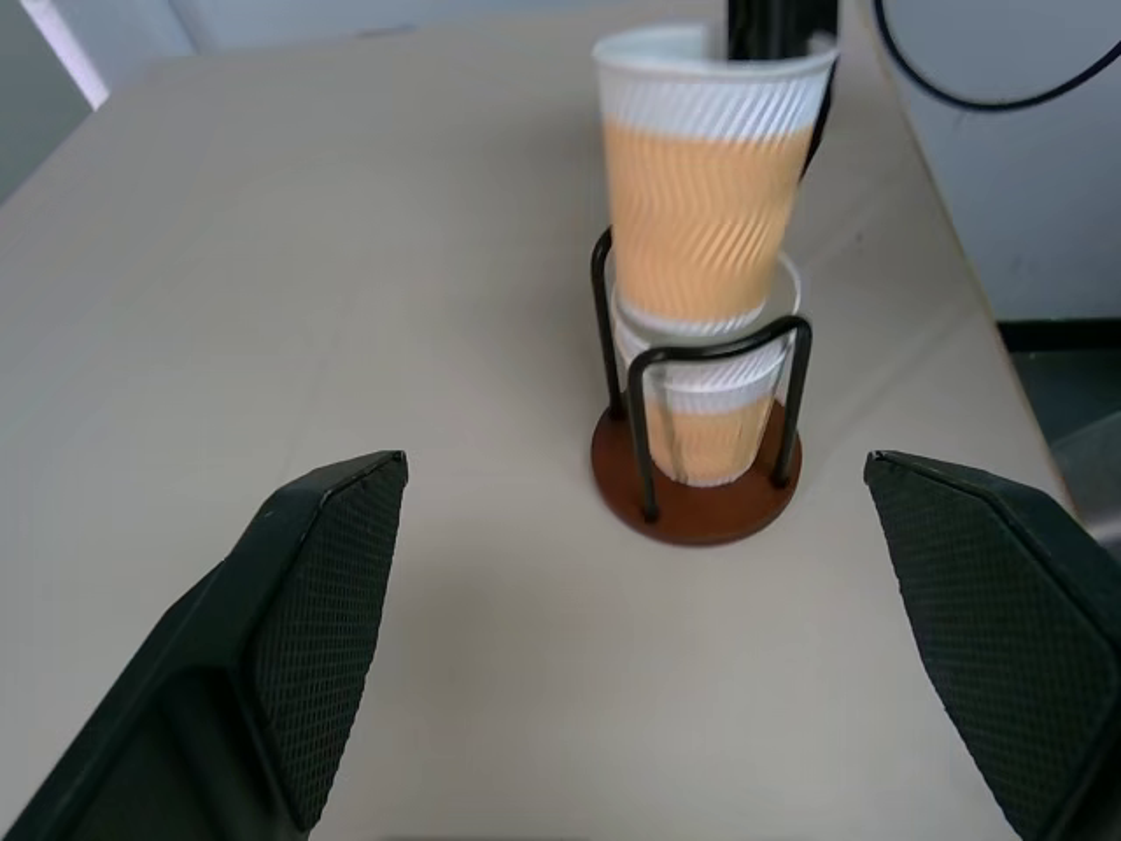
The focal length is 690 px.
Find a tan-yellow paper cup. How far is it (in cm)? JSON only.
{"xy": [706, 132], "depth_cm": 19.4}
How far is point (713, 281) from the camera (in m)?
0.235
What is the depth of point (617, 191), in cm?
23.1
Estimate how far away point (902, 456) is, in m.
0.098
